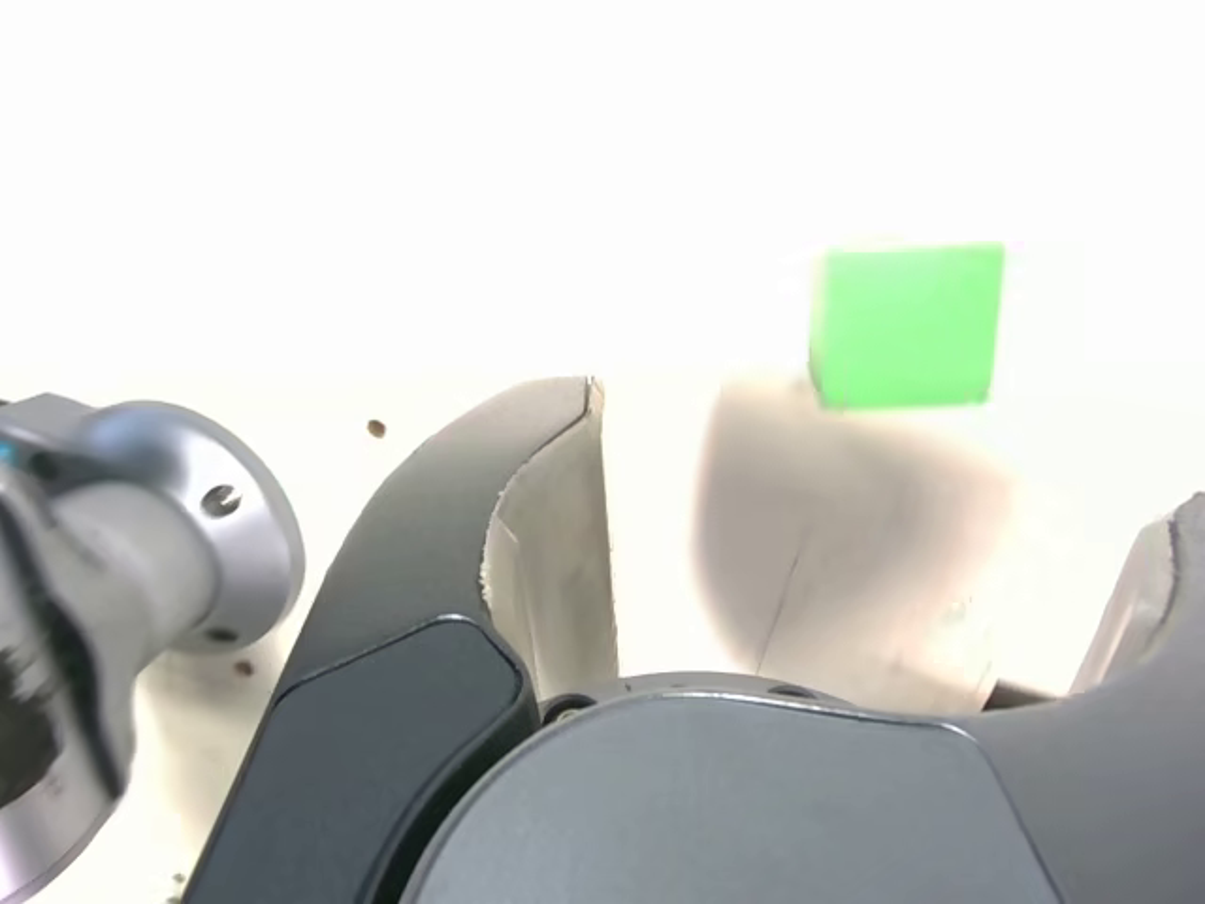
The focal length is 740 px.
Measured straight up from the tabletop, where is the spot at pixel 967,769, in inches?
7.2
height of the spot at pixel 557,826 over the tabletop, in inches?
7.5
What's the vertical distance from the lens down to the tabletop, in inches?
9.0
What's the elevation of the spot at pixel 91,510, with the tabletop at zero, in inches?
1.7
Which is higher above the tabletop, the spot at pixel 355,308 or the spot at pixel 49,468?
spot at pixel 49,468
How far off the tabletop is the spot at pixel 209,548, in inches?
0.8
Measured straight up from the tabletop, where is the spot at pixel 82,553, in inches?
2.4
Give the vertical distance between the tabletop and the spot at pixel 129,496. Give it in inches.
1.2
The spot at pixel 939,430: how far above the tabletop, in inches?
0.0
